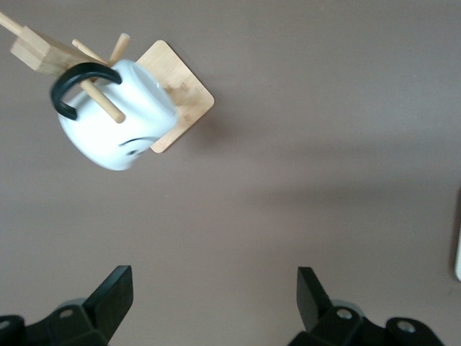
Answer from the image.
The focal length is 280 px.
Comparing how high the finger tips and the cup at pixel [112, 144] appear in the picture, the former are lower.
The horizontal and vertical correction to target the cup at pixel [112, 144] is 112 mm to the left and 83 mm up.
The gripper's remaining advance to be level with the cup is 125 mm.
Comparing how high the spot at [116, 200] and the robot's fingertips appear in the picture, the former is higher.
